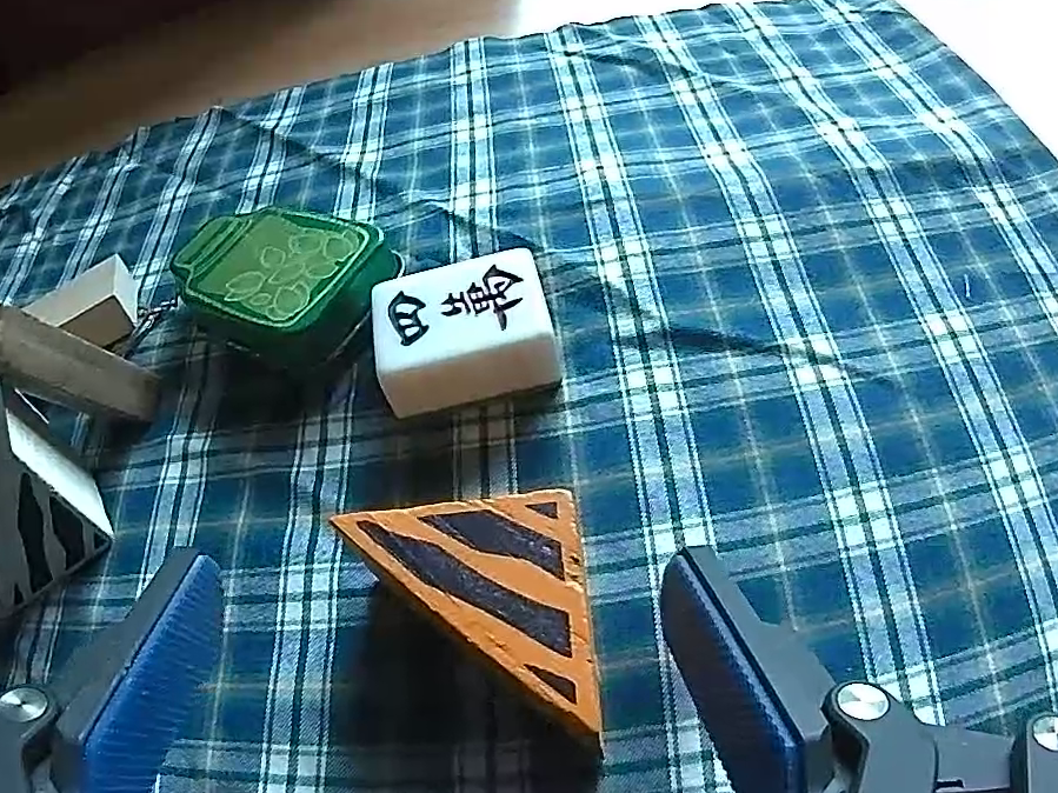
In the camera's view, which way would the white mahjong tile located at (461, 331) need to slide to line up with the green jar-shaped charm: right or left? left
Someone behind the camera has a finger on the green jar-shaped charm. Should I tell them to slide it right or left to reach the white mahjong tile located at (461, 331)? right
